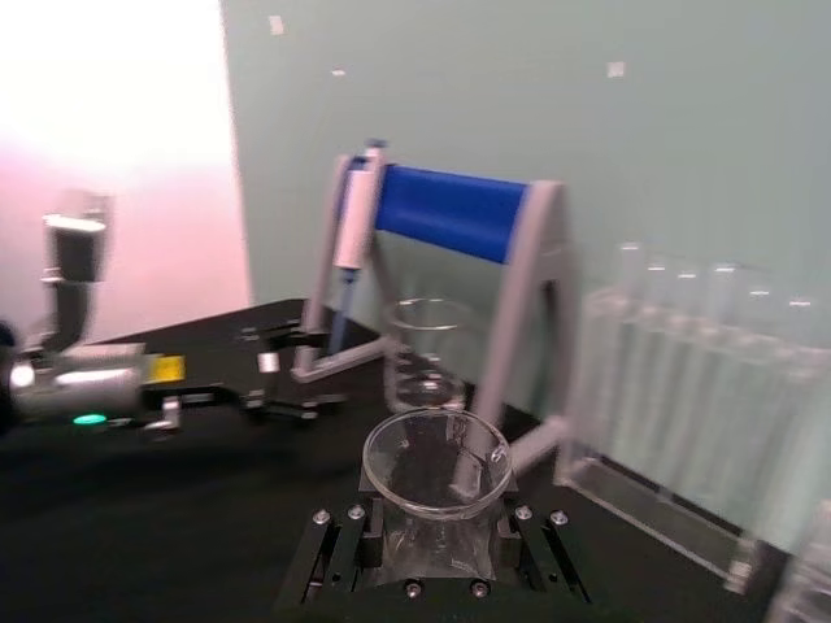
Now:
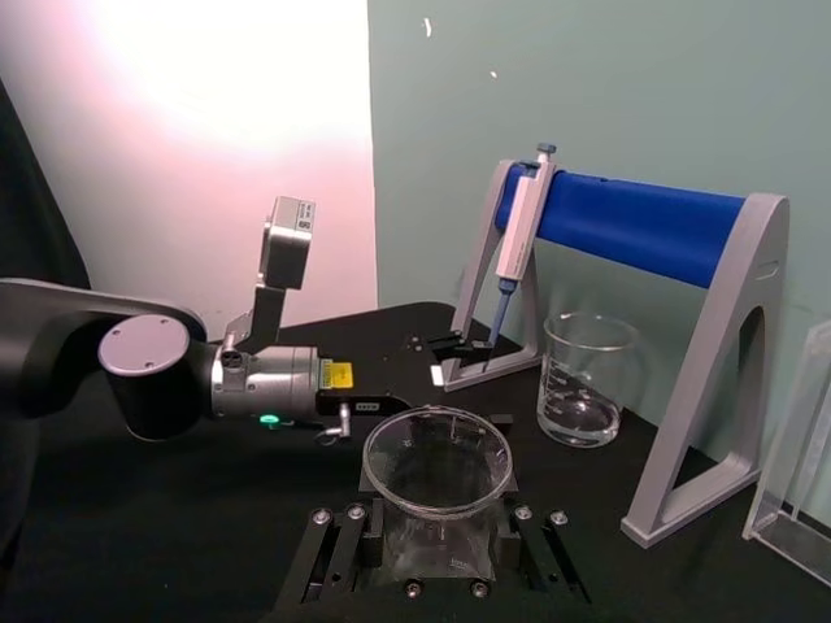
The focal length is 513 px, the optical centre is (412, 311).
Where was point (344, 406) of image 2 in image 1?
[170, 399]
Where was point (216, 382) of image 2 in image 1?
[18, 385]
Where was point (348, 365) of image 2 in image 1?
[179, 358]
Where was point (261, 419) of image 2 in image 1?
[77, 420]
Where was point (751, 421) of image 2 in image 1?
[562, 383]
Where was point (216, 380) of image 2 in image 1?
[18, 383]
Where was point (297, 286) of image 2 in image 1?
[94, 278]
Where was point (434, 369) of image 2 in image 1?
[265, 356]
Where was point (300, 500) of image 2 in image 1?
[139, 500]
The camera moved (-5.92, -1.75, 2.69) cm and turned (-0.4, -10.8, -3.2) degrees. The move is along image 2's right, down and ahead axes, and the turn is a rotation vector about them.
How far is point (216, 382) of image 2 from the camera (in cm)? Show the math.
Match in image 1: (18, 385)
Lens distortion: small
Without the rotation = (18, 385) rotated by (0.4, 10.8, 3.2) degrees = (151, 356)
Shift in x = 151 − 216 = -65 px
Pixels from centre = 151 − 412 = -261 px
Depth = (focal length × move right − pixels from centre × move ahead) / shift = (513 × (-5.92) − (-261) × 2.69) / (-65) = (-3036.96 − (-702.09)) / (-65) = -2334.87 / (-65) = 35.9 cm
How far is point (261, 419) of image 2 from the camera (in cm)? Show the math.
Match in image 1: (77, 420)
Lens distortion: small
Without the rotation = (77, 420) rotated by (0.4, 10.8, 3.2) degrees = (197, 392)
Shift in x = 197 − 261 = -64 px
Pixels from centre = 197 − 412 = -215 px
Depth = (focal length × move right − pixels from centre × move ahead) / shift = (513 × (-5.92) − (-215) × 2.69) / (-64) = (-3036.96 − (-578.35)) / (-64) = -2458.61 / (-64) = 38.4 cm
